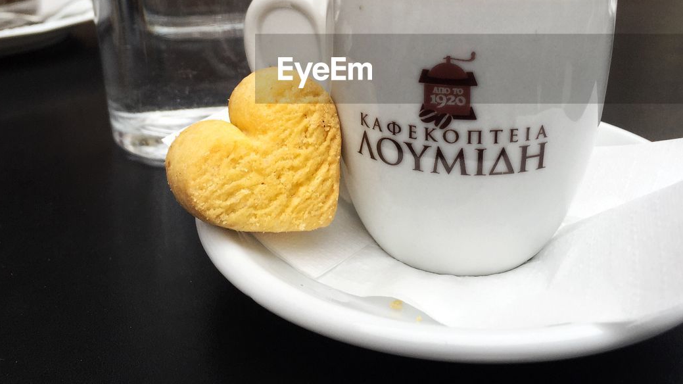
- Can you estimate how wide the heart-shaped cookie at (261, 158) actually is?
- Probably around 4.2 cm.
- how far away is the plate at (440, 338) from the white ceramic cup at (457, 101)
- Roughly 5.5 cm.
